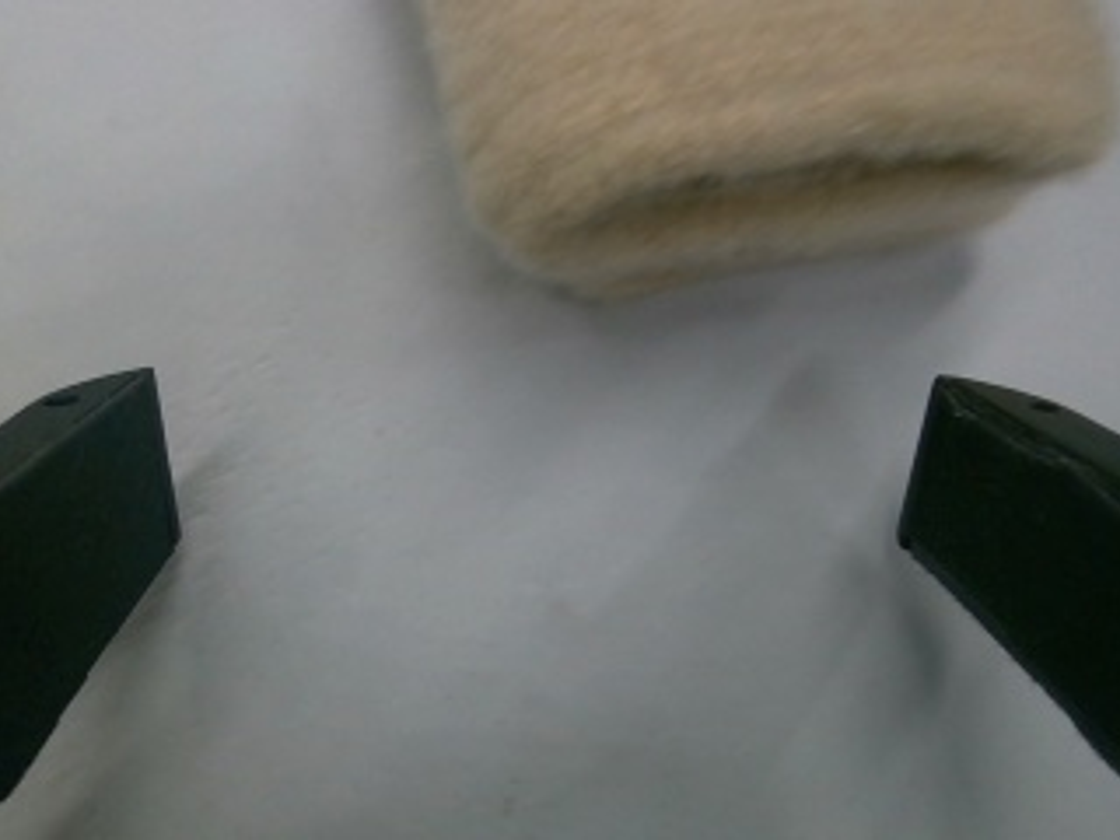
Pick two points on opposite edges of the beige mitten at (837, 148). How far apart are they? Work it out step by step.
Real span ≈ 7.6 cm
Edge pixels: (460, 148), (1100, 148)
Span in the image = 1100 - 460 = 640 px
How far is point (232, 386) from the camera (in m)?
0.11
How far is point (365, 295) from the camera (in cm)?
11.5
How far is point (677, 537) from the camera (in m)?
0.10
